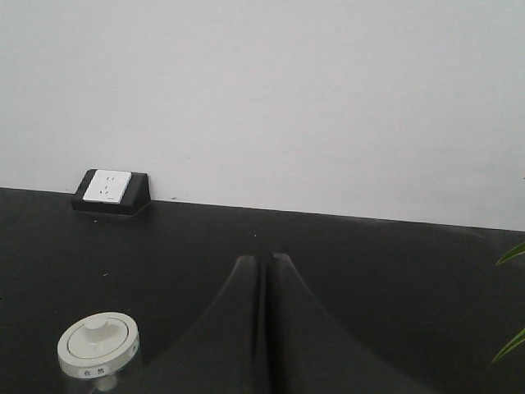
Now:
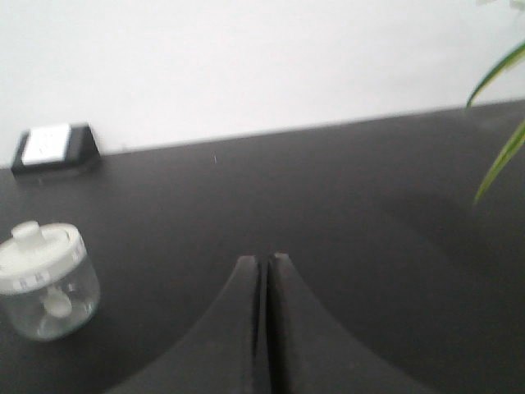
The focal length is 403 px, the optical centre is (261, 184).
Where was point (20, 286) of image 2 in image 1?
[83, 375]
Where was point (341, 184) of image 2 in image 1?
[369, 300]
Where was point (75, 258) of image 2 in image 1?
[131, 356]
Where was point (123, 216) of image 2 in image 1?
[165, 284]
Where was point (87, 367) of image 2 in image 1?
out of view
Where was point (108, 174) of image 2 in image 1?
[156, 227]
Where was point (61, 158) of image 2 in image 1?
[118, 201]
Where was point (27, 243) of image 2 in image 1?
[94, 332]
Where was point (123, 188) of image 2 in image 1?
[168, 249]
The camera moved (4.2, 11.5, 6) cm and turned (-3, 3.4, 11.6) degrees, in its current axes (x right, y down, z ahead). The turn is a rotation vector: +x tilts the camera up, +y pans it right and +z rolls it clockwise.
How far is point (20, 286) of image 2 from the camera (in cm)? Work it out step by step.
Match in image 1: (83, 375)
Lens distortion: small
Corrected for the turn = (83, 375) rotated by (3, -3.4, -11.6) degrees = (99, 388)
Shift in y = 388 - 286 = 102 px
Pixels from centre = 388 - 184 = 204 px
Depth = (focal length * move down - pixels from centre * move ahead) / shift = (403 * 11.5 - 204 * 6) / 102 = (4634.5 - 1224) / 102 = 3410.5 / 102 = 33.4 cm
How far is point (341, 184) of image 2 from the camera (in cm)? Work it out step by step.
Match in image 1: (369, 300)
Lens distortion: small
Corrected for the turn = (369, 300) rotated by (3, -3.4, -11.6) degrees = (361, 255)
Shift in y = 255 - 184 = 71 px
Pixels from centre = 255 - 184 = 71 px
Depth = (focal length * move down - pixels from centre * move ahead) / shift = (403 * 11.5 - 71 * 6) / 71 = (4634.5 - 426) / 71 = 4208.5 / 71 = 59.3 cm
